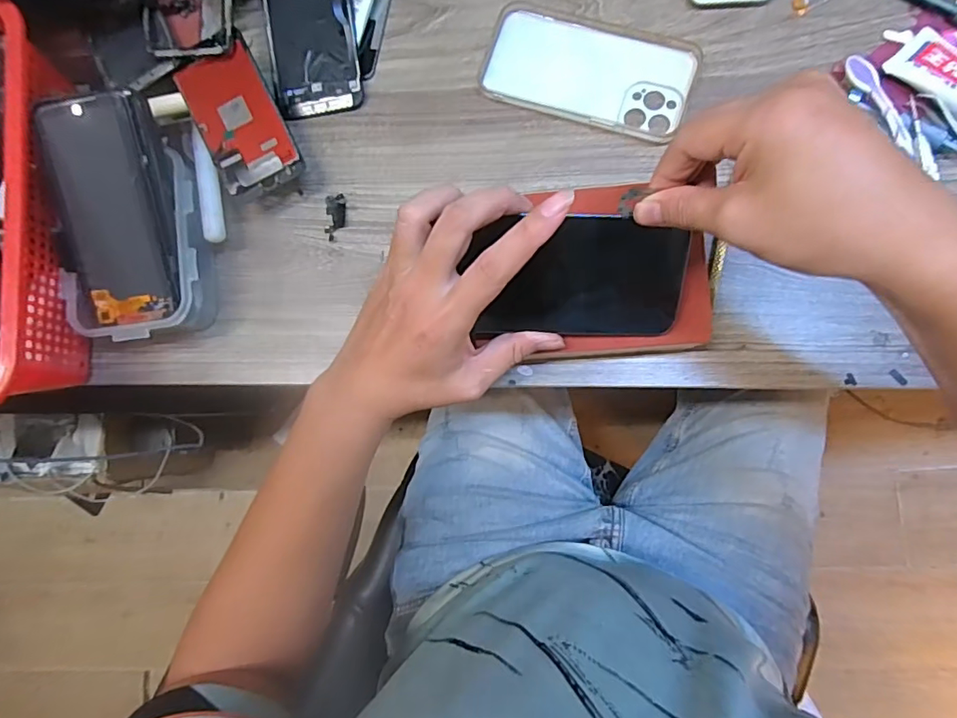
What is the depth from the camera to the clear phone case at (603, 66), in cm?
41.6
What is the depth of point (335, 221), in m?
0.423
